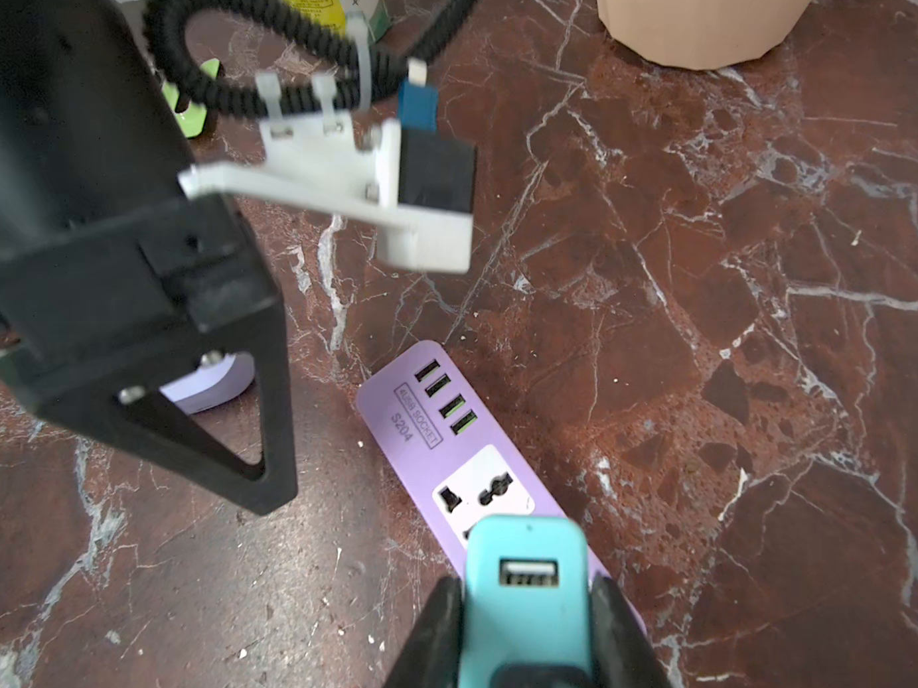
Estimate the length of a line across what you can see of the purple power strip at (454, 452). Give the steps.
True size ≈ 4.9 cm
Opposite edges: (403, 484), (499, 425)
Size in the image = sqrt((499 - 403)^2 + (484 - 425)^2) = 113 px
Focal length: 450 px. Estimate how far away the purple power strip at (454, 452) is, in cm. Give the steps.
Distance from the camera = focal length * true size / size in the image = 450 * 4.9 / 113 = 19.5 cm
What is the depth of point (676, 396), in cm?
23.8
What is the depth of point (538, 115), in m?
0.326
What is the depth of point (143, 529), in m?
0.227
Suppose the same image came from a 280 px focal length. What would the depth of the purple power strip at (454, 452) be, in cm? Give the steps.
Distance from the camera = focal length * true size / size in the image = 280 * 4.9 / 113 = 12.1 cm
